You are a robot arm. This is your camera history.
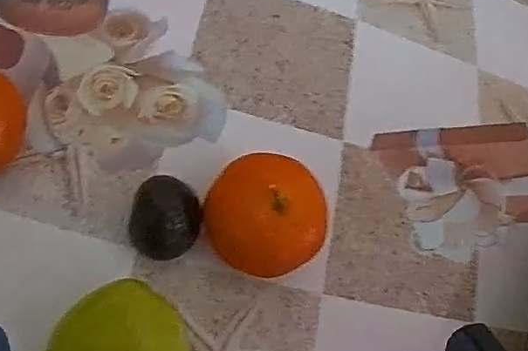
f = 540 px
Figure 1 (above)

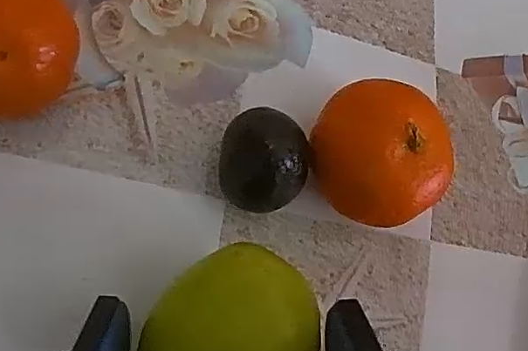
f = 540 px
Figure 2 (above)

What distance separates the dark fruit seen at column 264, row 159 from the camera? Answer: Roughly 13.0cm.
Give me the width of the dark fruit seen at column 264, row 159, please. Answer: Around 2.3cm, I'd say.
